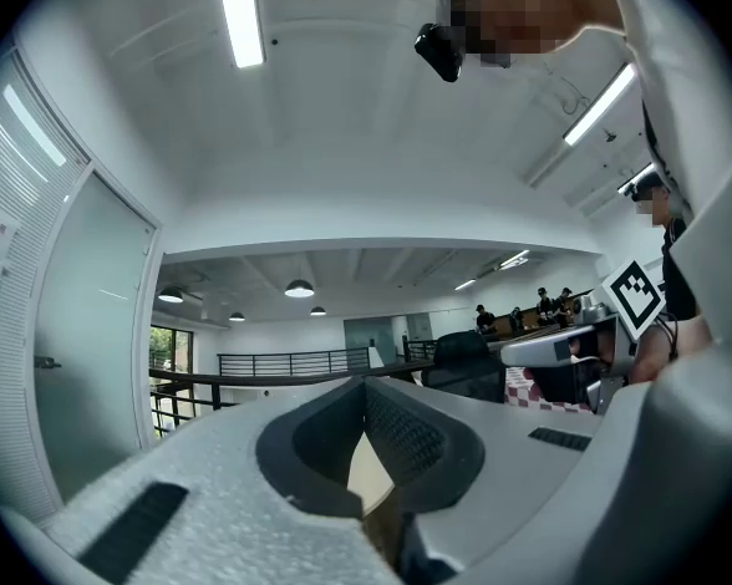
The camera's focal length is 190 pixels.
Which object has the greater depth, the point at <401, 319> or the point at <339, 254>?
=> point at <401, 319>
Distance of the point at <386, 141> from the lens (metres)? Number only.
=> 2.12
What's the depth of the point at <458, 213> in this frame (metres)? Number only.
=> 2.01
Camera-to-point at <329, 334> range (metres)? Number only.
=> 7.42
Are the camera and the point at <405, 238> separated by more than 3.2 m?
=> no
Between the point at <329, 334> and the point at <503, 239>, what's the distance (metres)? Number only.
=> 6.70
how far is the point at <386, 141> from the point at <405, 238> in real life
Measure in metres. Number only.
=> 1.54
